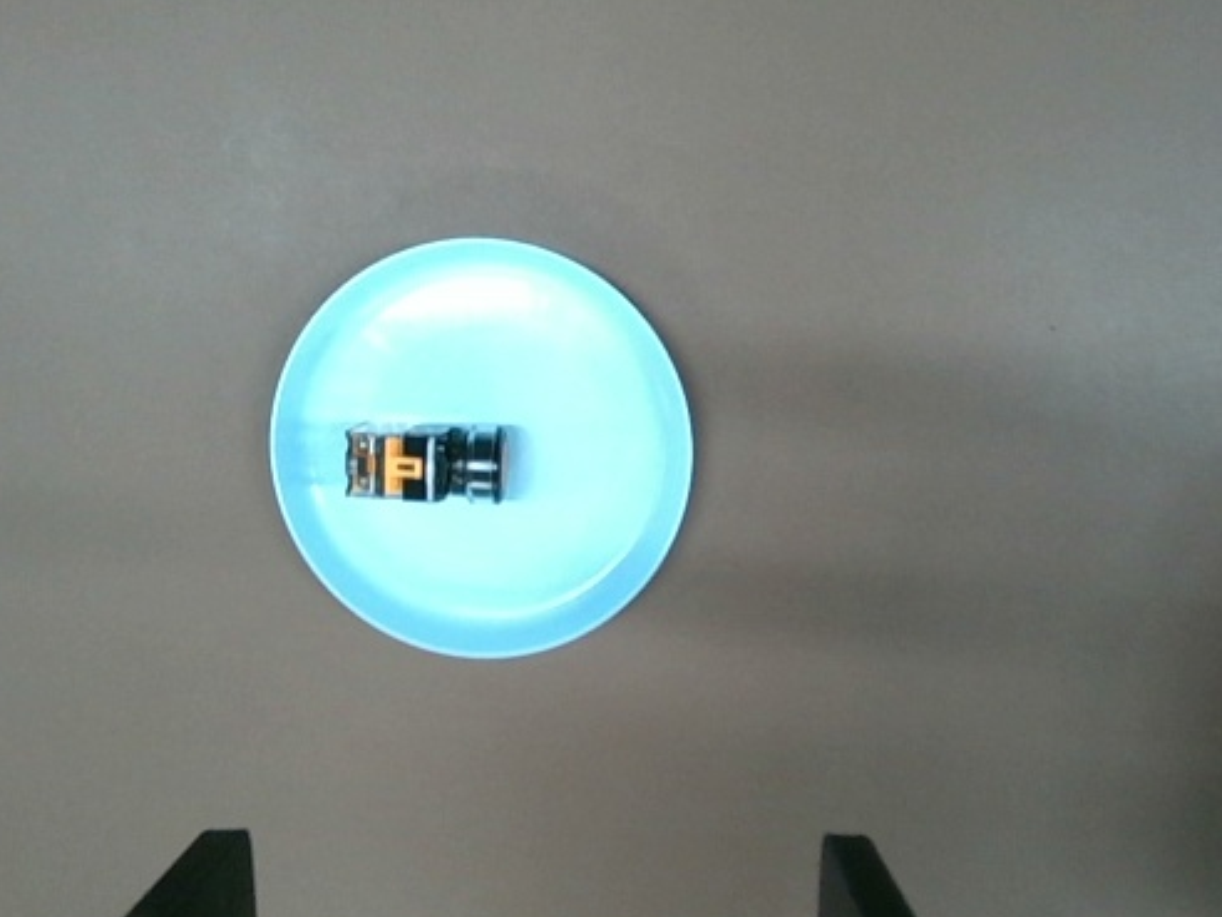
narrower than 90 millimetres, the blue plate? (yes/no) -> No.
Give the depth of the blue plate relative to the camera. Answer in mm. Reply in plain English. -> It's about 422 millimetres away.
